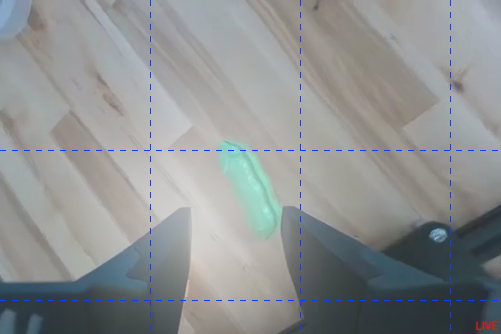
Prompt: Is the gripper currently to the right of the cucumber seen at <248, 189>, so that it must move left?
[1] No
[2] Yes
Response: 1

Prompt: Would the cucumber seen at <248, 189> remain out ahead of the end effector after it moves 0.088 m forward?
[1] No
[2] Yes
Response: 2

